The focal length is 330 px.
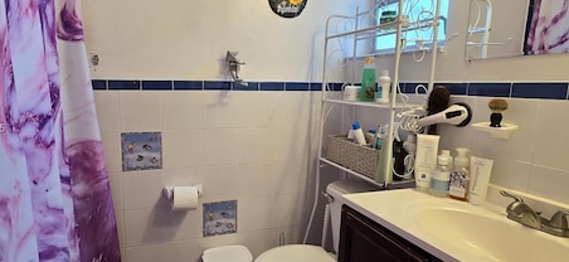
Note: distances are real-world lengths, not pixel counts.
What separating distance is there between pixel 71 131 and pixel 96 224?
444 millimetres

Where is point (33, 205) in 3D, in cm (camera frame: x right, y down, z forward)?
(-55, 16, 67)

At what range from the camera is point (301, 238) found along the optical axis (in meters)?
2.06

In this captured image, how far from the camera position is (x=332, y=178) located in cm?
207

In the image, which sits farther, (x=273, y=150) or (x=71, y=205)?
(x=273, y=150)

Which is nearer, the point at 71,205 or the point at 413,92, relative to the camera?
the point at 71,205

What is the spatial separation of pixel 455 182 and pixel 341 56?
97cm

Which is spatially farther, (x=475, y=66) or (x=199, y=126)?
(x=199, y=126)

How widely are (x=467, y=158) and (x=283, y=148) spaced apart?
919 mm

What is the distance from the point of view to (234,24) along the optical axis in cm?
170

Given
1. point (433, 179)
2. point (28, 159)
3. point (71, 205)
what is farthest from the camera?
point (433, 179)

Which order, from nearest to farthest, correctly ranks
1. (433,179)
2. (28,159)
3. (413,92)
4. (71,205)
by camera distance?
(28,159) < (71,205) < (433,179) < (413,92)

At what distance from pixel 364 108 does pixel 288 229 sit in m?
0.84

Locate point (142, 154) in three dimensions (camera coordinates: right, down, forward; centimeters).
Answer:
(-72, 12, 161)

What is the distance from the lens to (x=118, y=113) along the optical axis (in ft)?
5.03

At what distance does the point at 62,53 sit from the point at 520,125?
67.1 inches

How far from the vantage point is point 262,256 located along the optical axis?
165cm

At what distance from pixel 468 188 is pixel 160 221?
1.40 m

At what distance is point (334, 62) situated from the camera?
6.45ft

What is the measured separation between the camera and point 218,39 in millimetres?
1680

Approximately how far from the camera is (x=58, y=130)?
37.4 inches

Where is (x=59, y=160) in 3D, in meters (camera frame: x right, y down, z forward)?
(-0.72, 0.09, 0.99)

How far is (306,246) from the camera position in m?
1.78
